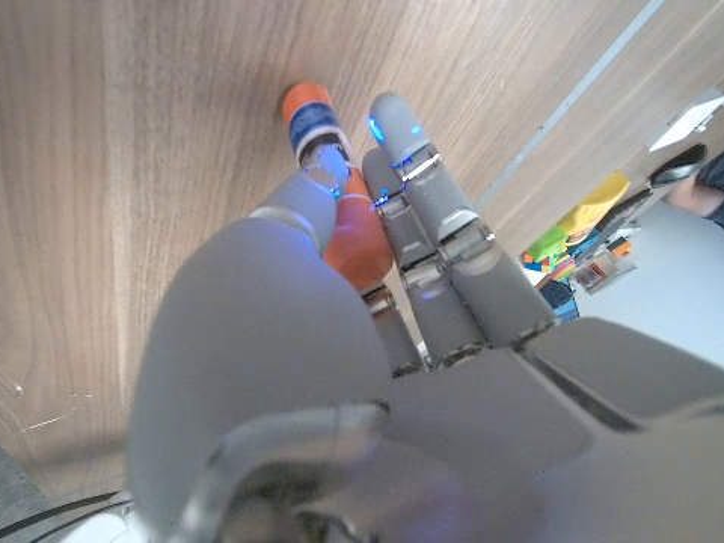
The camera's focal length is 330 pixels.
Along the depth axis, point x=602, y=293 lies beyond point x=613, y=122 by 64.2 inches.
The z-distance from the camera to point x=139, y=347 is 11.3 inches.
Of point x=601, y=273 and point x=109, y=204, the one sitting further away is point x=601, y=273.
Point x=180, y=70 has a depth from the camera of 5.9 inches.
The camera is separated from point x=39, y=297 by 7.7 inches.
